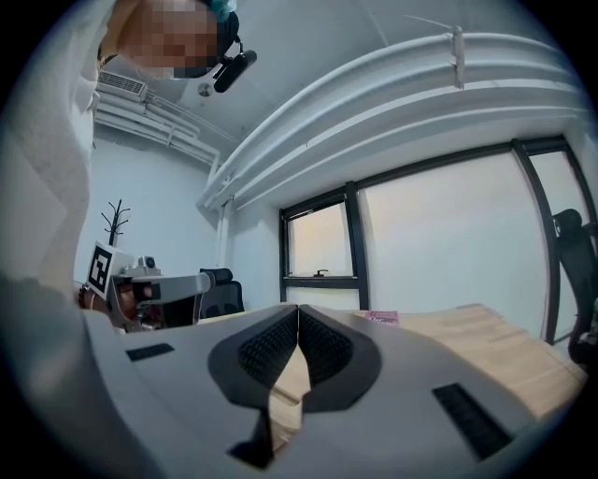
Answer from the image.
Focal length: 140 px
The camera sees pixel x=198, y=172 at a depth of 2.02 m.
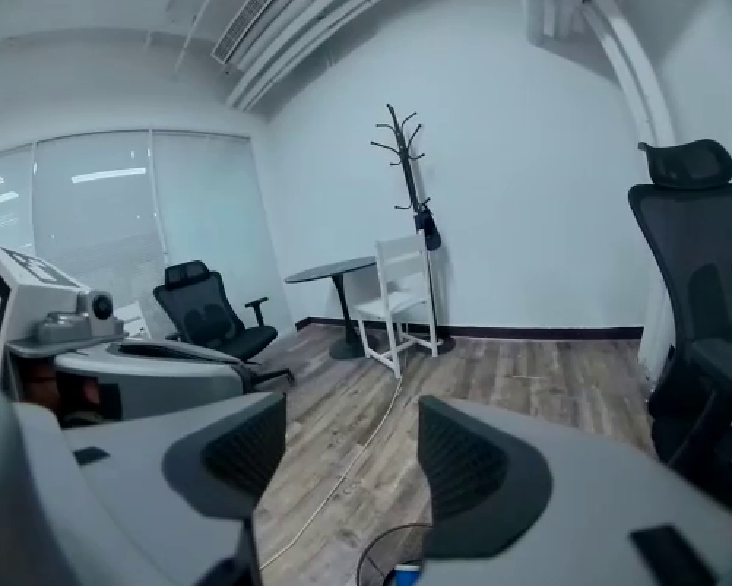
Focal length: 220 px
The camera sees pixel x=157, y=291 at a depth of 1.16 m.
